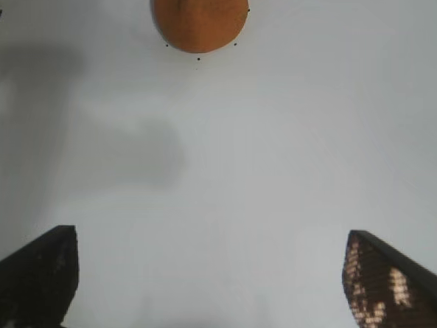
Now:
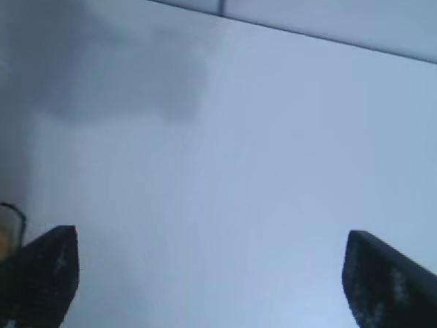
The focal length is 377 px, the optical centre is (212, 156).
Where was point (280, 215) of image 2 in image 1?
out of view
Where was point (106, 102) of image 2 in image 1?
out of view
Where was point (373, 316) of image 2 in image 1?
on the gripper
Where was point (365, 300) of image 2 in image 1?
on the gripper
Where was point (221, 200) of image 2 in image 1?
out of view
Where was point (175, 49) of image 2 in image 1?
out of view
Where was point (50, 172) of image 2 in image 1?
out of view
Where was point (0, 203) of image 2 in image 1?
out of view
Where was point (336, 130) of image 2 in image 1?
out of view
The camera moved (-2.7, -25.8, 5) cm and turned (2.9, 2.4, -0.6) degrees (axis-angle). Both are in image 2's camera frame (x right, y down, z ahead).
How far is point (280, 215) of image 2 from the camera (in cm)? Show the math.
Match in image 1: out of view, so can't triangulate
Depth ≈ 28.8 cm
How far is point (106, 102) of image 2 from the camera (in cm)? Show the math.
Match in image 1: out of view, so can't triangulate
Depth ≈ 29.4 cm
